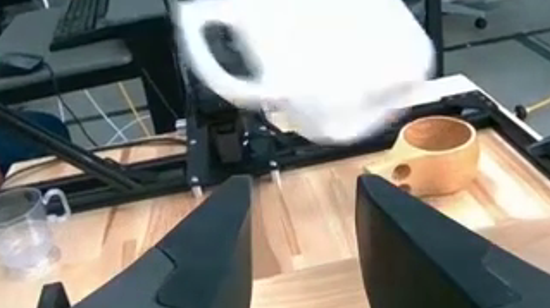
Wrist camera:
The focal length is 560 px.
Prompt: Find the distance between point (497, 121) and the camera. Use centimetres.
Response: 78.5cm

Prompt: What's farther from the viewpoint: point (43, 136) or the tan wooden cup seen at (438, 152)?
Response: point (43, 136)

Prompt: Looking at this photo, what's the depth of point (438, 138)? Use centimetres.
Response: 70.1cm

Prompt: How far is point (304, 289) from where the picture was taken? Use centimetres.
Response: 37.0cm

